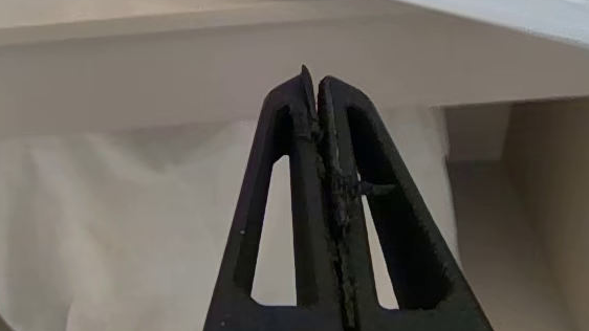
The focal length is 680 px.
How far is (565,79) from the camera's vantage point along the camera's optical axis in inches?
20.21

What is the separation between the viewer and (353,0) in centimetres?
44.6

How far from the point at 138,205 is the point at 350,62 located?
1.044ft

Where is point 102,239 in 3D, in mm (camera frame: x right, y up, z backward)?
(-207, -78, -727)

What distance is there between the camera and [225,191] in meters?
0.683

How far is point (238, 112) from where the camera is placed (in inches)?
20.14

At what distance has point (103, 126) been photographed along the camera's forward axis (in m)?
0.515

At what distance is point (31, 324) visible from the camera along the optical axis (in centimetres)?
78.9

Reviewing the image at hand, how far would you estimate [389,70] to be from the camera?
0.493 metres

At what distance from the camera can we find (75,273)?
75.2 cm

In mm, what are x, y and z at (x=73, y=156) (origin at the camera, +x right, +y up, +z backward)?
(-219, 10, -667)

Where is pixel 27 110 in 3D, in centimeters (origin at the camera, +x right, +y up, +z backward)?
(-19.9, 4.2, -49.8)

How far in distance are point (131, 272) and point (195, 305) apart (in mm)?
79

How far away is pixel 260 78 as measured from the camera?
0.488m
